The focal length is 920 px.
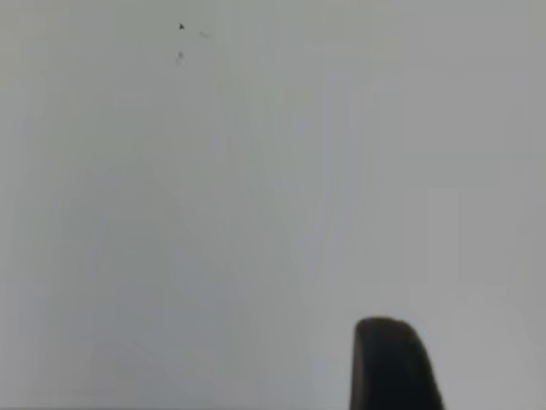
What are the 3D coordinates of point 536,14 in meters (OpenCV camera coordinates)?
(0.160, -0.117, 0.570)

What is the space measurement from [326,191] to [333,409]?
0.398 ft

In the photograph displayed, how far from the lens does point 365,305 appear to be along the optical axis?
19.46 inches

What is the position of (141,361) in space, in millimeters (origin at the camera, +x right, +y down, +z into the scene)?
(-69, 82, 482)

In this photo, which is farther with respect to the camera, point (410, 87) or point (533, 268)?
point (410, 87)

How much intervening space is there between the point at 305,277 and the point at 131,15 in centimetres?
20.4

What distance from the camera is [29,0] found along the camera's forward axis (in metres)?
0.576

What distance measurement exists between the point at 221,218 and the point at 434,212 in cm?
11.8

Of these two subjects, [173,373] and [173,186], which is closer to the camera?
[173,373]

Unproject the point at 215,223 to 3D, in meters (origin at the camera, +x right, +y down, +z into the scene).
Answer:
(-0.032, 0.010, 0.514)

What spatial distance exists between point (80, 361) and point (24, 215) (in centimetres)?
9.2

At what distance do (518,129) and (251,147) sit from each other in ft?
0.502

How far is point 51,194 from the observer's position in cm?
52.1

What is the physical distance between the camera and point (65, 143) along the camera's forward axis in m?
0.535

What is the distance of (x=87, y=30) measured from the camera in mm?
567

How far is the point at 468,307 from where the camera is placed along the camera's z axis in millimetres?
494

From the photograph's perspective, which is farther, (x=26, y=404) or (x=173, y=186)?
(x=173, y=186)

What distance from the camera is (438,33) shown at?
564mm

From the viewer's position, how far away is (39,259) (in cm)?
50.5

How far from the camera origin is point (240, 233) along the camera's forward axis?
51.1cm

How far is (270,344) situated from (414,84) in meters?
0.180
